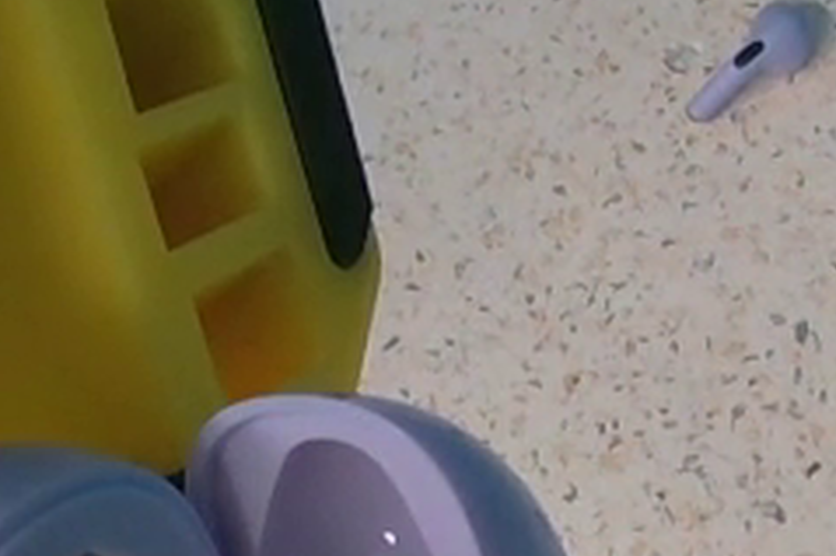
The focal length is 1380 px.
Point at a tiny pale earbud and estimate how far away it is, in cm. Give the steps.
Pixel: (788, 29)
Edge pixels: (730, 107), (809, 5)
Size in pixels = √((809 − 730)² + (107 − 5)²) = 129 px
Actual size ≈ 2.8 cm
Distance = focal length × actual size / size in pixels = 1380 × 2.8 / 129 = 30.0 cm
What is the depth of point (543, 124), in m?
0.33
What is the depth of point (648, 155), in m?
0.32
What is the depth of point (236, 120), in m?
0.11
